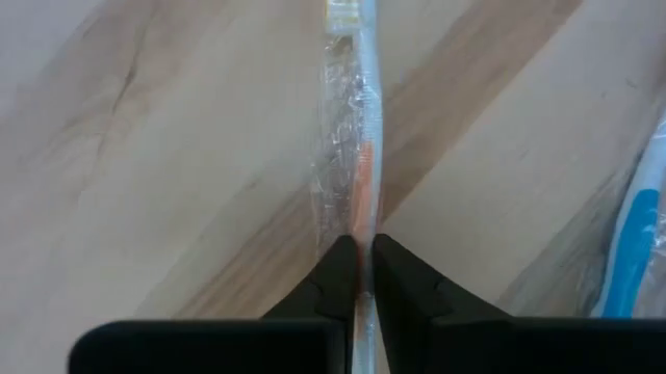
Find the distance between the blue-handled wrapped brush near (630, 244) and the camera.
A) 4.0 inches B) 7.5 inches
=> A)
how far away is the spot at (242, 17) from the camera in this shot
A) 8.8 inches B) 4.6 inches
=> B)
How far is the spot at (507, 116) to the orange handle near (363, 189)?
A) 1.4 inches B) 2.1 inches C) 3.1 inches
=> B)
Distance of the orange handle near (363, 189) from the lens?
A) 4.3 inches B) 2.0 inches
=> A)
Measure the straight-line distance from the blue-handled wrapped brush near (630, 244) to the spot at (521, 292).
A) 1.4 inches B) 0.5 inches C) 0.8 inches
=> A)
What's the z-distance of the spot at (507, 116) from the camera?
A) 7.2 inches B) 4.3 inches
=> B)
If you measured straight from the spot at (131, 318) to the spot at (242, 17) with a ruler, what would you get?
A) 2.1 inches B) 4.4 inches
=> B)
